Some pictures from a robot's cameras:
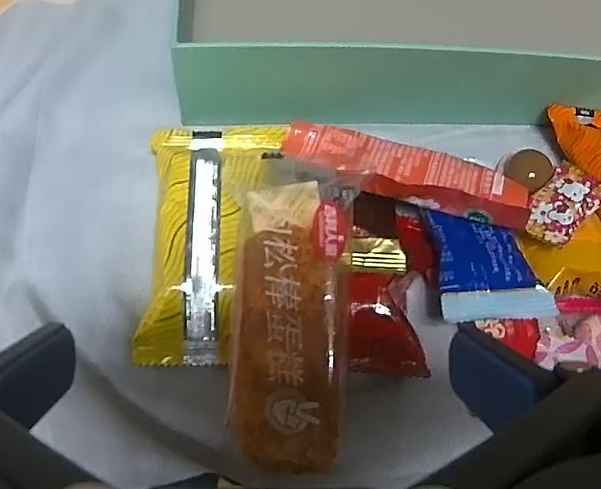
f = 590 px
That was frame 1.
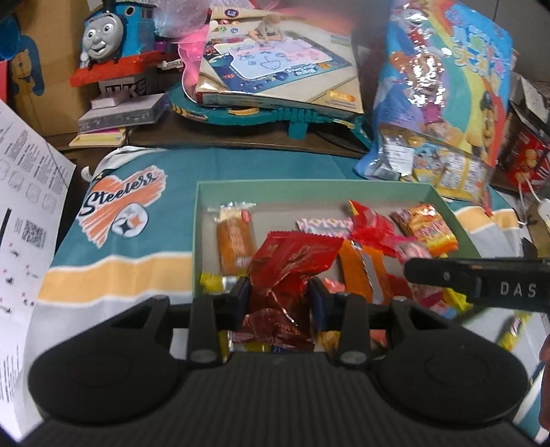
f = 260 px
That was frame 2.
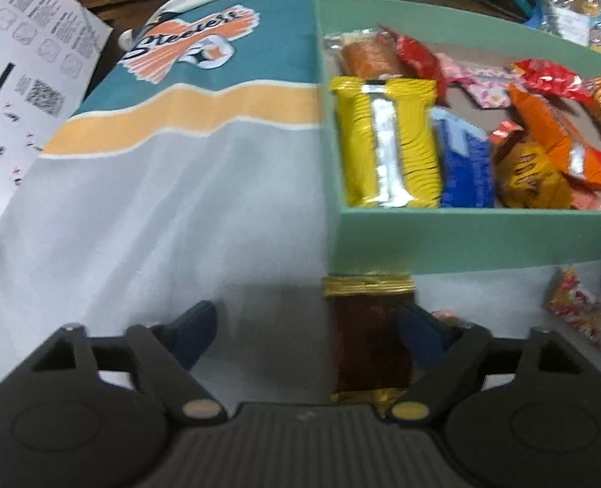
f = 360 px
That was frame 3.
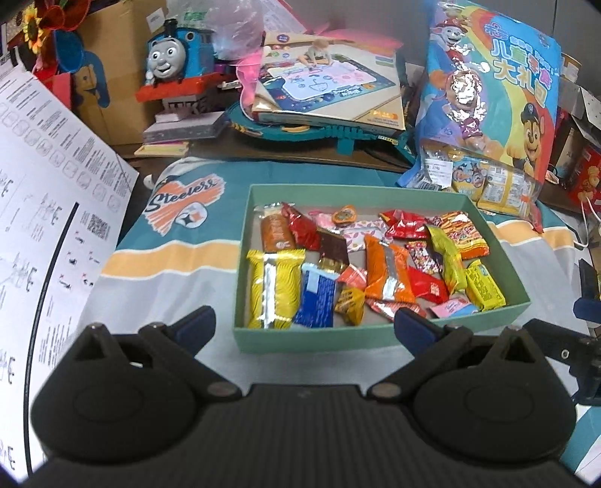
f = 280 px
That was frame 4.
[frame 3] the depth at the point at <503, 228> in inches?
5.8

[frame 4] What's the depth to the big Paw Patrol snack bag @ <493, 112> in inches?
16.6

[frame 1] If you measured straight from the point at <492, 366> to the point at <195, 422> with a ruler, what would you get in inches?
5.9

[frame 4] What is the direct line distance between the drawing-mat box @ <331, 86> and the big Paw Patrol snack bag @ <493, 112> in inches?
13.5

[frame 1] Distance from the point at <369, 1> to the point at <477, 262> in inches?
7.8

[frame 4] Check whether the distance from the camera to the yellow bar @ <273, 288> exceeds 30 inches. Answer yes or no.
No

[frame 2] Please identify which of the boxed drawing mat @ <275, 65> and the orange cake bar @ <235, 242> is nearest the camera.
orange cake bar

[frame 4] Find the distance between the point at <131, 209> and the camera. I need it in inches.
22.1

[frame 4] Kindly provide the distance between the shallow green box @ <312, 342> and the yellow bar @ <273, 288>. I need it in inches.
2.9

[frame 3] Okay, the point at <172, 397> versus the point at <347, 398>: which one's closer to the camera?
point at <172, 397>

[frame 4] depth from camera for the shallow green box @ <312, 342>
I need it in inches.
10.7

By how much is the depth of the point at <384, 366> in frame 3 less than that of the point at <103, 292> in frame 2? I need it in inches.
3.0

